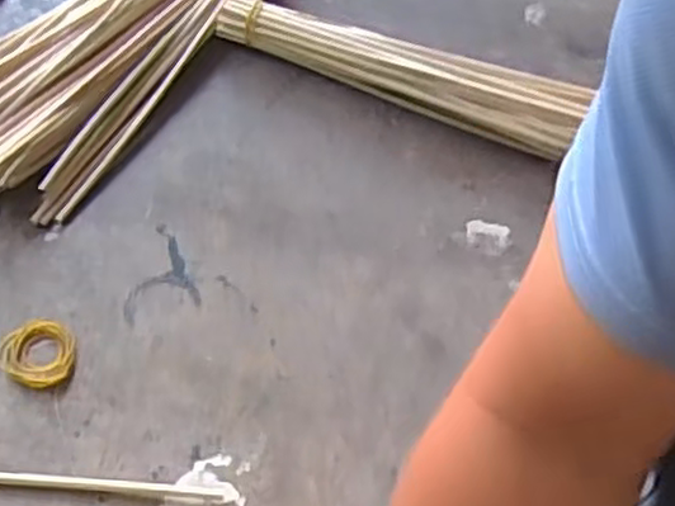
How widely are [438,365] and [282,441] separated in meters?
0.141

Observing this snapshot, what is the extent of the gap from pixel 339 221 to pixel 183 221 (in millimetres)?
134

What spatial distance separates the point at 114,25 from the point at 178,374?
351 mm

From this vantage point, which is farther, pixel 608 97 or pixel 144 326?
pixel 144 326

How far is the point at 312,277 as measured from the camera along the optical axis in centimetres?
70.9

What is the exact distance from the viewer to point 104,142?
73.8cm

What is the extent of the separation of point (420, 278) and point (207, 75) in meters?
0.285

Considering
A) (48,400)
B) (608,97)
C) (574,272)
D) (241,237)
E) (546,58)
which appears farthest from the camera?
(546,58)

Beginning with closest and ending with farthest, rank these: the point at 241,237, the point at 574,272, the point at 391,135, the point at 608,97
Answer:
the point at 608,97 < the point at 574,272 < the point at 241,237 < the point at 391,135

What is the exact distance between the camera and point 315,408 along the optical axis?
2.140ft

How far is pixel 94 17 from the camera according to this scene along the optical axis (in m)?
0.779

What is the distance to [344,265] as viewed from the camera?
2.362 ft

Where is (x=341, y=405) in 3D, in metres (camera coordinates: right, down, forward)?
(0.001, 0.112, 0.660)

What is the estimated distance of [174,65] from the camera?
80.3 centimetres

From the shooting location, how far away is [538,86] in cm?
80.8

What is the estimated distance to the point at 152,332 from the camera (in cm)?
65.1

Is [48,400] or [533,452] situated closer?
[533,452]

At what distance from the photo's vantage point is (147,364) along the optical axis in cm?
63.8

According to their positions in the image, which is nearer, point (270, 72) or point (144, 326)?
point (144, 326)

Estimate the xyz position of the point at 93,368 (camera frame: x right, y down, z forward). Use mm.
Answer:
(-181, 86, 627)

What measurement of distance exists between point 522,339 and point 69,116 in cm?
50.7

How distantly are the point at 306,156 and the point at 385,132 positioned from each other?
8.3cm

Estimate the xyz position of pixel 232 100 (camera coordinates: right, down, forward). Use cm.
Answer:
(-9.8, -14.3, 79.2)
